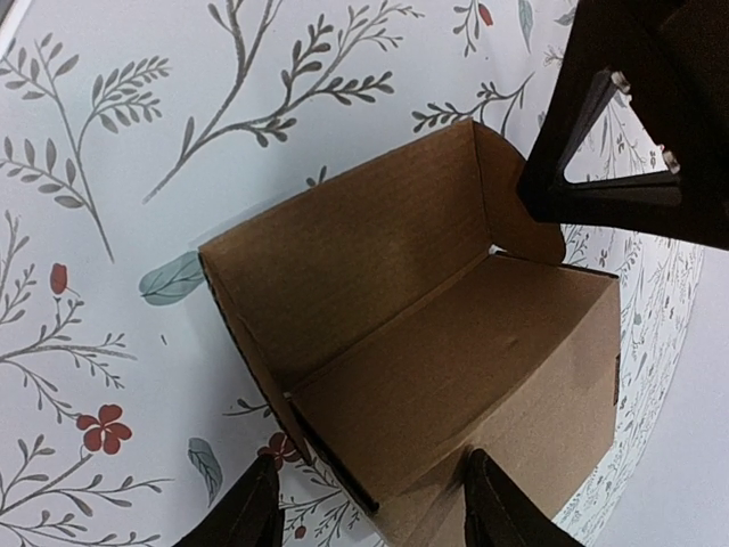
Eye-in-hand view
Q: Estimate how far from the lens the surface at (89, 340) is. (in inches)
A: Around 3.6in.
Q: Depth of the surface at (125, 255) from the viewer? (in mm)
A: Around 94mm.
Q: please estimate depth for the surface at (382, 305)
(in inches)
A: Around 5.3in.
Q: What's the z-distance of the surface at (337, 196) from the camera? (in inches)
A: Around 4.7in.
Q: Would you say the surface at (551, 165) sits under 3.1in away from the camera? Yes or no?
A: No.
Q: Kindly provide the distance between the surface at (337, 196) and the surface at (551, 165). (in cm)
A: Around 6.8cm.
